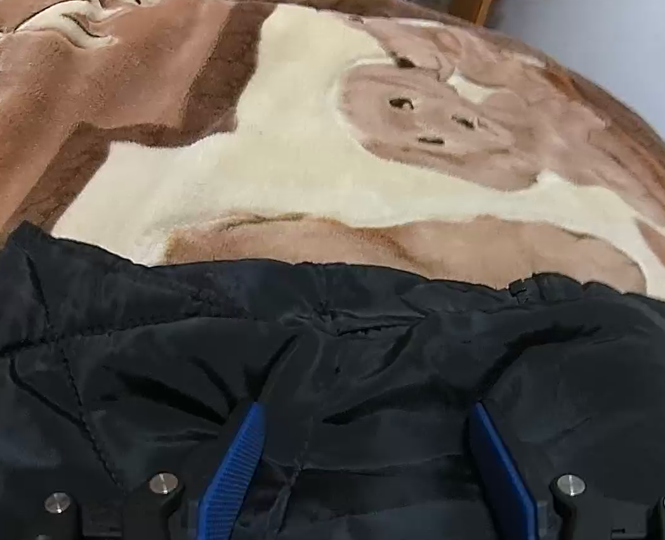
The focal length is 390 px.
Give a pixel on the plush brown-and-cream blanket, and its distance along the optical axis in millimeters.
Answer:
(307, 173), 308 millimeters

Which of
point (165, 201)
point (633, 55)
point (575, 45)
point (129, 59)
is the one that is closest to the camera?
point (165, 201)

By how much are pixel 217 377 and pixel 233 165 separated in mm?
201

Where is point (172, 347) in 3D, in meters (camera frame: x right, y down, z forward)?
(-0.061, 0.028, 0.137)

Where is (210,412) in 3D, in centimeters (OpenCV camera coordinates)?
(-4.4, 5.0, 12.9)

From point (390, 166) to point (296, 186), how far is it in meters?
0.096

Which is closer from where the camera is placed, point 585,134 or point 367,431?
point 367,431

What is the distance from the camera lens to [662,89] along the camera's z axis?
3.200 ft

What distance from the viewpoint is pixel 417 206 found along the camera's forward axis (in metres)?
0.302

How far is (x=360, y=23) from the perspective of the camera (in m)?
0.496

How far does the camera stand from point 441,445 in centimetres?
11.2

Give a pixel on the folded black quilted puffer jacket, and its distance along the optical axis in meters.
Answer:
[370,364], 0.137 meters

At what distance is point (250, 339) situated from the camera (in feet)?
0.459

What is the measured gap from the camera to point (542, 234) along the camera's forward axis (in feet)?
0.985

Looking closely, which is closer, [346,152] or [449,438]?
[449,438]

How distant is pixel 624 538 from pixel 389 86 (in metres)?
0.493

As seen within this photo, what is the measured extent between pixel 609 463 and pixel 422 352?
0.265ft

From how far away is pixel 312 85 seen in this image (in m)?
0.412

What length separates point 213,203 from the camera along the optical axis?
0.864 ft
